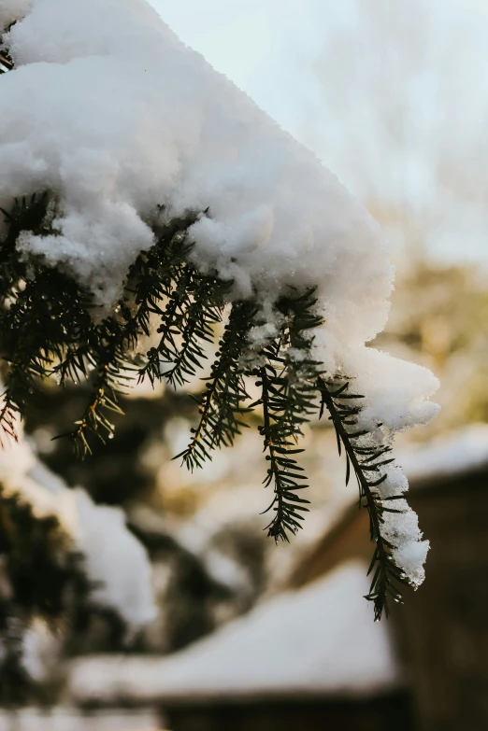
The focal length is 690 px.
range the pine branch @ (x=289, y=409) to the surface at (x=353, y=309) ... 7.7 centimeters
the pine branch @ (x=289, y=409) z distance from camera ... 41.4 centimeters
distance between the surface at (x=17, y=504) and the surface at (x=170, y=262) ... 25.6 centimeters
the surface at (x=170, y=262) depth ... 43.0 centimeters
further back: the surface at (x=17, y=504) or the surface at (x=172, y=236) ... The surface at (x=17, y=504)
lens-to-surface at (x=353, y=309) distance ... 43.3 centimeters
